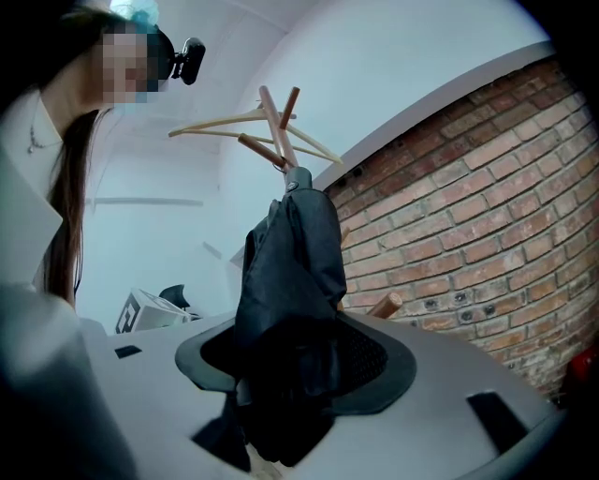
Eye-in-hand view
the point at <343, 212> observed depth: 55.0 cm
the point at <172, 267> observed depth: 99.3 cm
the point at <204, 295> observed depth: 104.6 cm
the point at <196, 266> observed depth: 110.3 cm
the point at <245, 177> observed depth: 93.8 cm
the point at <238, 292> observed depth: 119.8 cm
